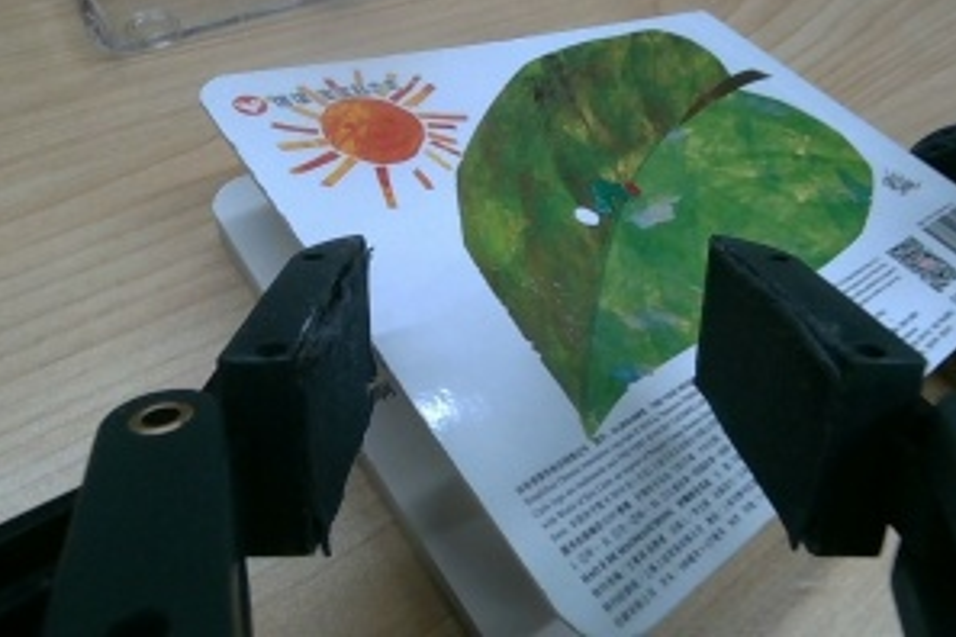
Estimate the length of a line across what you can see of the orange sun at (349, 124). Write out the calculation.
Physical size ≈ 3.7 cm
Edge pixels: (291, 106), (444, 155)
Apparent size = √((444 - 291)² + (155 - 106)²) = 161 px
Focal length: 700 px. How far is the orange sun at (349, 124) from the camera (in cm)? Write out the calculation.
Distance = focal length · physical size / apparent size = 700 · 3.7 / 161 = 16.1 cm
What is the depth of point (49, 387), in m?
0.141
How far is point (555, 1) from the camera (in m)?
0.264
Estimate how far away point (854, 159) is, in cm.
19.2
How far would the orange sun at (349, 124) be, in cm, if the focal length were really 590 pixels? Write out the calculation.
Distance = focal length · physical size / apparent size = 590 · 3.7 / 161 = 13.6 cm
